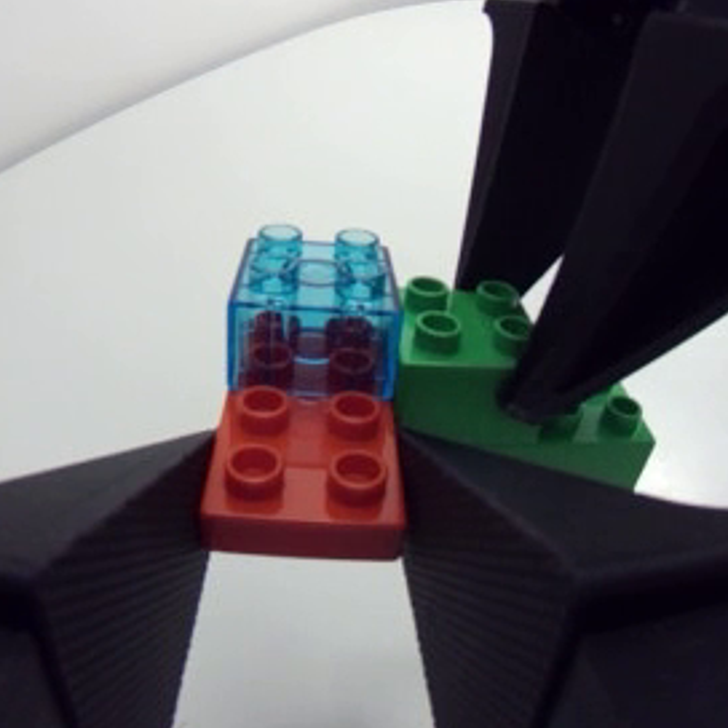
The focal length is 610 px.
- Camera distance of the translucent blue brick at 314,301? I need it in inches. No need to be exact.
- 4 inches.
